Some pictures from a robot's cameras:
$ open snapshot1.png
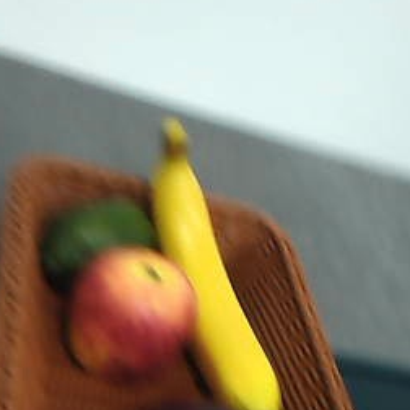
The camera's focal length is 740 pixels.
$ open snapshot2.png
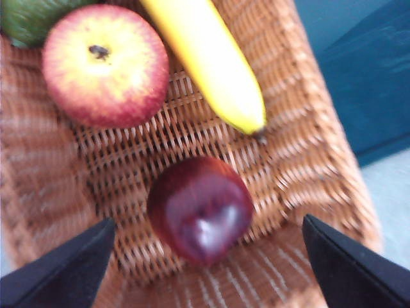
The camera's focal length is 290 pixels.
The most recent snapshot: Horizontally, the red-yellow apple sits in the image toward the left.
